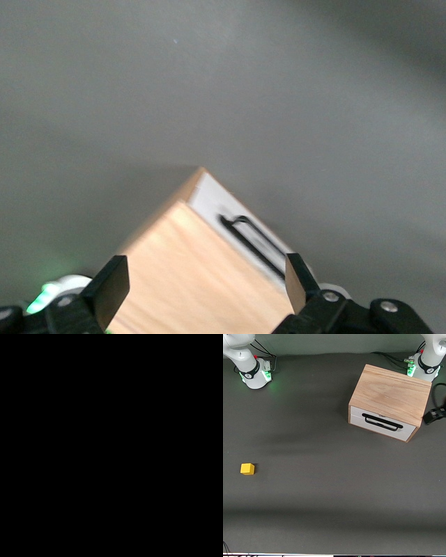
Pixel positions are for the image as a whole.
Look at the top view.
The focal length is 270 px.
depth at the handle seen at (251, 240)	449 millimeters
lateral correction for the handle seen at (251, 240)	Right
